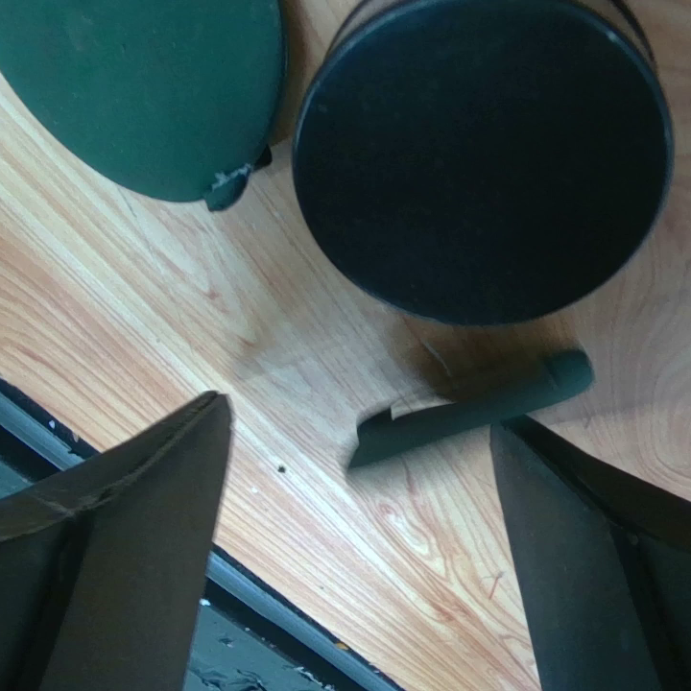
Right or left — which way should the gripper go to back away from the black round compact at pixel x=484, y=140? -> left
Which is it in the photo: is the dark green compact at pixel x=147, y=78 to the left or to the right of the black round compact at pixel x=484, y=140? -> left
